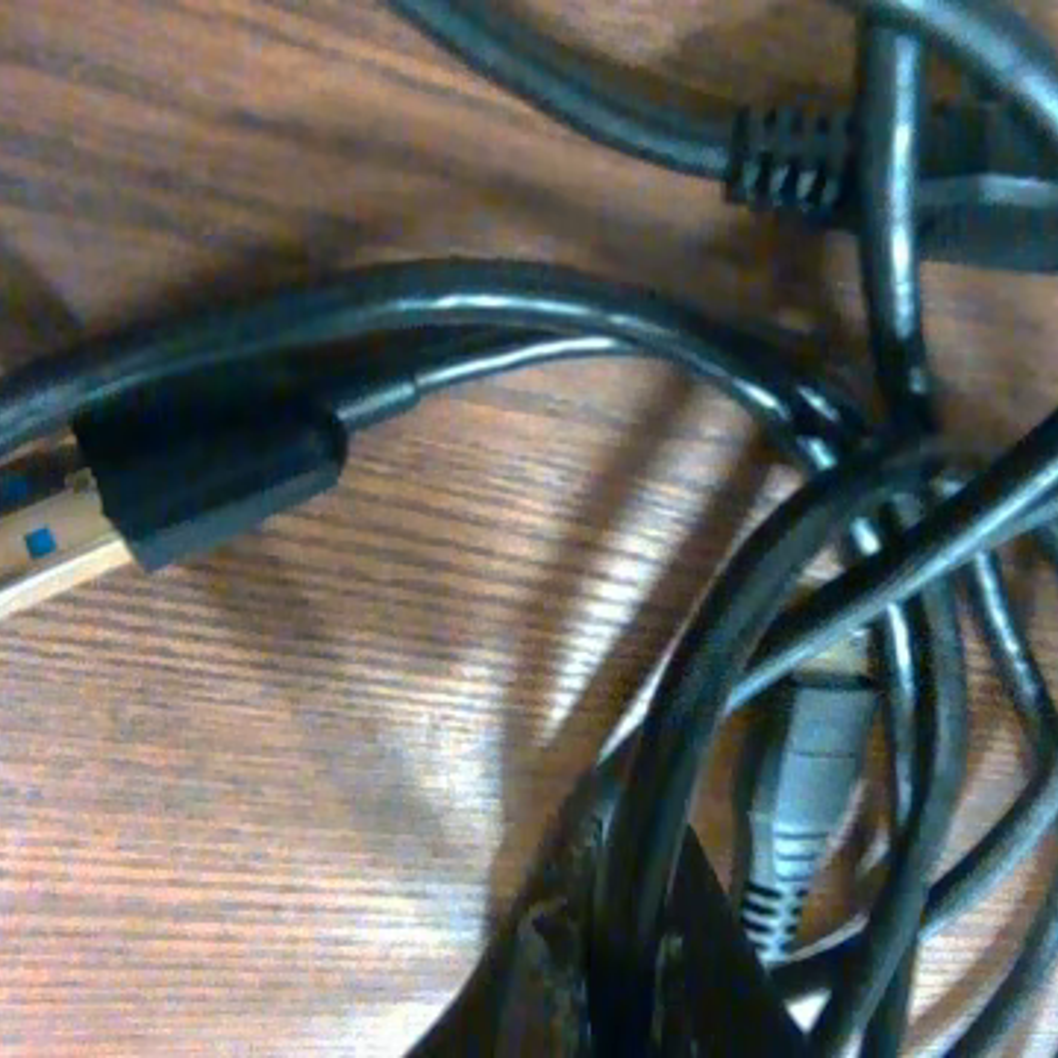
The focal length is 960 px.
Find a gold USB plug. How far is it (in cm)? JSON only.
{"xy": [33, 542], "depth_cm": 8.4}
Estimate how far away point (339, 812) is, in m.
0.111
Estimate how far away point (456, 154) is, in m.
0.092
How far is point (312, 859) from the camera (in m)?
0.112
